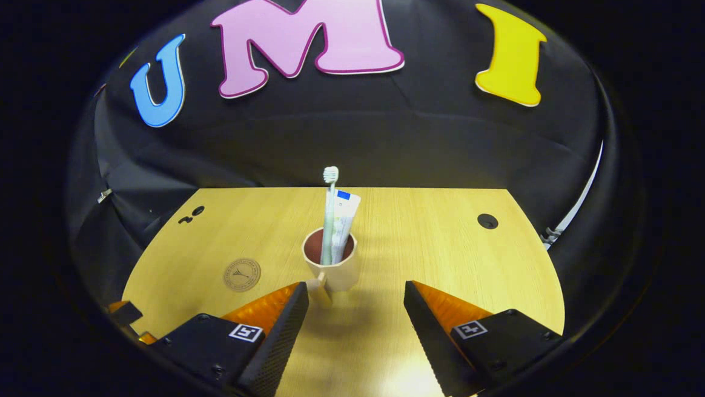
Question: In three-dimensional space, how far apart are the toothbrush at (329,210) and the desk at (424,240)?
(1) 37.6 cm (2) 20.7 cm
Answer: (2)

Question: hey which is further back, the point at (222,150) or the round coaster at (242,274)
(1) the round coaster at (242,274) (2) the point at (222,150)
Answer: (2)

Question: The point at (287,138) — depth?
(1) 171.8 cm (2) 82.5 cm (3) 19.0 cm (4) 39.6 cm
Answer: (4)

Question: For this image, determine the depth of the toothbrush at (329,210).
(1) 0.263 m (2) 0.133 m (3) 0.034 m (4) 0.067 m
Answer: (1)

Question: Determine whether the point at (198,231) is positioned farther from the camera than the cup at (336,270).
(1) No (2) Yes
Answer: (2)

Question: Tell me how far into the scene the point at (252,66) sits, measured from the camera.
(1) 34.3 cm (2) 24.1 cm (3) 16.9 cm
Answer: (2)

